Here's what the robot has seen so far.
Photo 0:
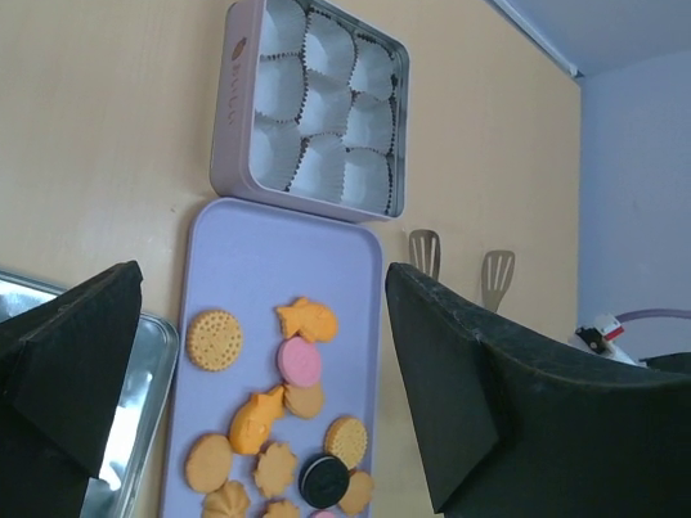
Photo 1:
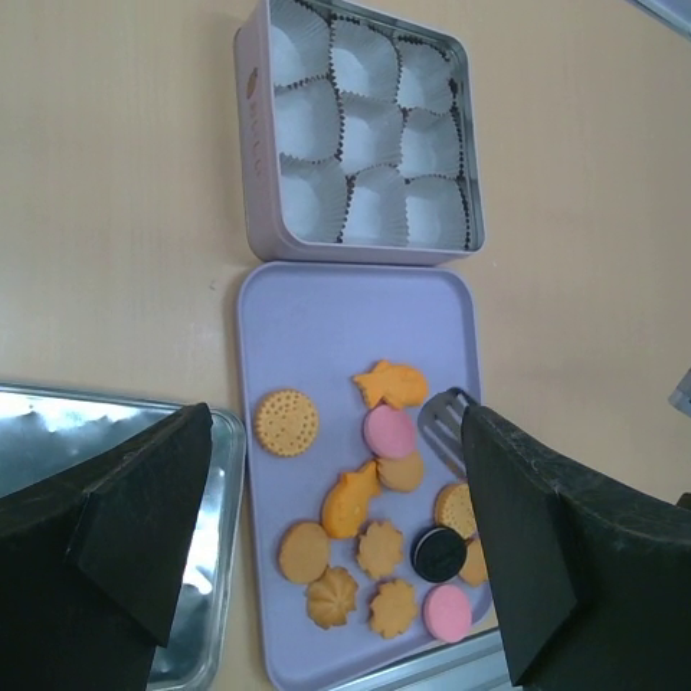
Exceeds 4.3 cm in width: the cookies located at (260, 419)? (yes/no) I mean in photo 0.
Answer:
No.
